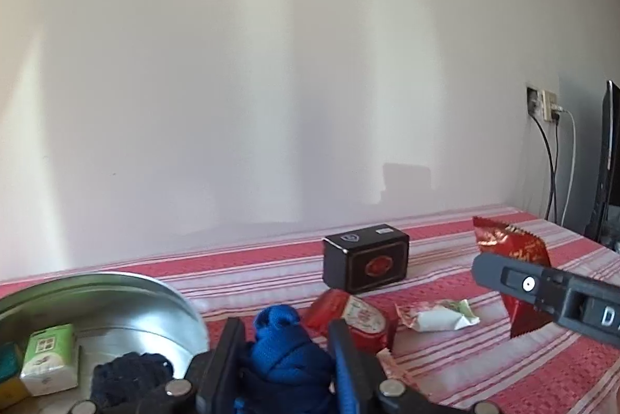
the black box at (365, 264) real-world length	10.4 centimetres
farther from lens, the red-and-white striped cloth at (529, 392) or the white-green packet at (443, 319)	the white-green packet
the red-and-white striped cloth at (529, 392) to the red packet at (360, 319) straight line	16.3 centimetres
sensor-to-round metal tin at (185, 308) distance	23.3 centimetres
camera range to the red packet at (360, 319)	24.7 centimetres
